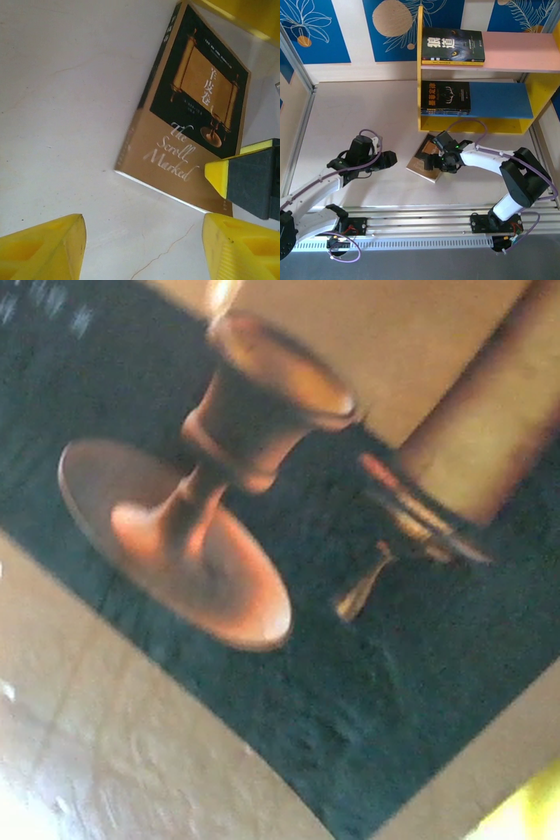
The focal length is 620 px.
From the wrist camera's point of view, how high or low is the cover at pixel [228, 446] relative to the gripper's aim?
1. 44 mm up 2. 44 mm down
-> 1.
Forward gap along the tool axis between gripper tips and the cover at pixel [228, 446]? (in mm)
-> 6 mm
